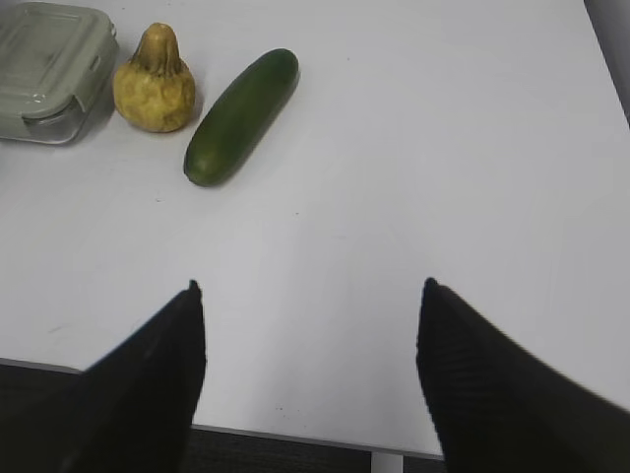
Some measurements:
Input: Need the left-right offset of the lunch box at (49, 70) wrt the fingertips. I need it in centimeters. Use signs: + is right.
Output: -20.7
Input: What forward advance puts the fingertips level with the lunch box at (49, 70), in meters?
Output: 0.315
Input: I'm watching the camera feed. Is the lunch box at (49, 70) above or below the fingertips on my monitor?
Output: above
